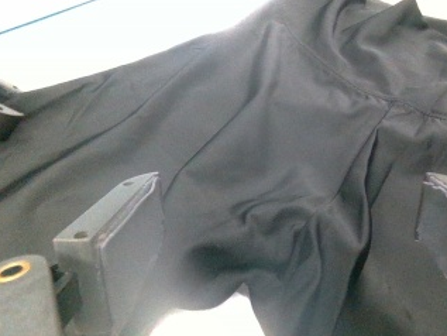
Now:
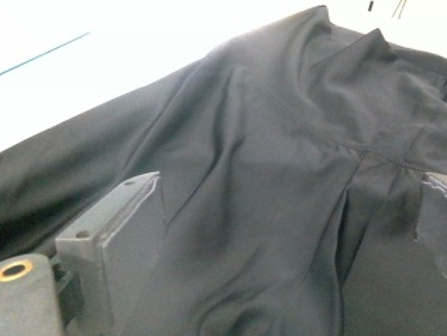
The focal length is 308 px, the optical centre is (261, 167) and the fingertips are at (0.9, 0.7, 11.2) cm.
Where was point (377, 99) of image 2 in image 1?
[406, 61]
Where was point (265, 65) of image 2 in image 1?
[301, 25]
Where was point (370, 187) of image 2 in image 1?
[398, 129]
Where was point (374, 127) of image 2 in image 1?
[403, 83]
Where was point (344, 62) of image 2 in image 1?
[378, 26]
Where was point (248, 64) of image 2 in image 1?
[286, 22]
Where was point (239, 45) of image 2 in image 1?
[278, 7]
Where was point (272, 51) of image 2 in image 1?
[309, 14]
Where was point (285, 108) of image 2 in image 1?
[319, 61]
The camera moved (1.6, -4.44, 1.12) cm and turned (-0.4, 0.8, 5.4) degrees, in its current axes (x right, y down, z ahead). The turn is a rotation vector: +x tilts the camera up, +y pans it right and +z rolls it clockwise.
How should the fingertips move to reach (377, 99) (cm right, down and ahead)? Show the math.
Match in image 1: (406, 61)
Lens distortion: small
With the camera's turn undone = (406, 61) rotated by (0.4, -0.8, -5.4) degrees = (391, 46)
Disparity in y = 46 - 99 = -53 px
Pixels from centre = 46 - 167 = -121 px
Depth = (focal length * move down - pixels from centre * move ahead) / disparity = (308 * (-4.44) - (-121) * 1.12) / (-53) = (-1367.52 - (-135.52)) / (-53) = -1232 / (-53) = 23.2 cm
Right of the camera = (x - centre x) * depth / focal length = (377 - 261) * 23.2 / 308 = 8.7 cm
Down from the camera = (y - centre y) * depth / focal length = (99 - 167) * 23.2 / 308 = -5.1 cm
Offset = (right, down, depth) - fingertips = (8.7, -5.1, 23.2) - (0.9, 0.7, 11.2) = (7.8, -5.8, 12.0) cm
Between the fingers? no
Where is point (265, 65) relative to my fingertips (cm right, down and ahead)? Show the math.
Match in image 1: (301, 25)
Lens distortion: small
With the camera's turn undone = (301, 25) rotated by (0.4, -0.8, -5.4) degrees = (283, 20)
Disparity in y = 20 - 65 = -45 px
Pixels from centre = 20 - 167 = -147 px
Depth = (focal length * move down - pixels from centre * move ahead) / disparity = (308 * (-4.44) - (-147) * 1.12) / (-45) = (-1367.52 - (-164.64)) / (-45) = -1202.88 / (-45) = 26.7 cm
Right of the camera = (x - centre x) * depth / focal length = (265 - 261) * 26.7 / 308 = 0.3 cm
Down from the camera = (y - centre y) * depth / focal length = (65 - 167) * 26.7 / 308 = -8.8 cm
Offset = (right, down, depth) - fingertips = (0.3, -8.8, 26.7) - (0.9, 0.7, 11.2) = (-0.6, -9.5, 15.5) cm
Between the fingers? no
